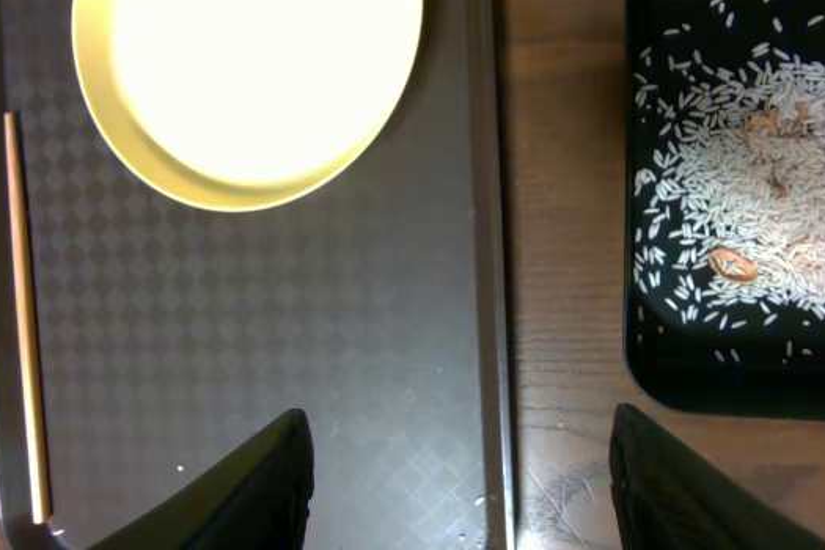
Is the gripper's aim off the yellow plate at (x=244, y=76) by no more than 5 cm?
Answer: no
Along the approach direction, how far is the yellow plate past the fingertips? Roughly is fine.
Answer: approximately 20 cm
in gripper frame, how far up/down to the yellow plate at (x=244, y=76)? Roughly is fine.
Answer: up by 5 cm
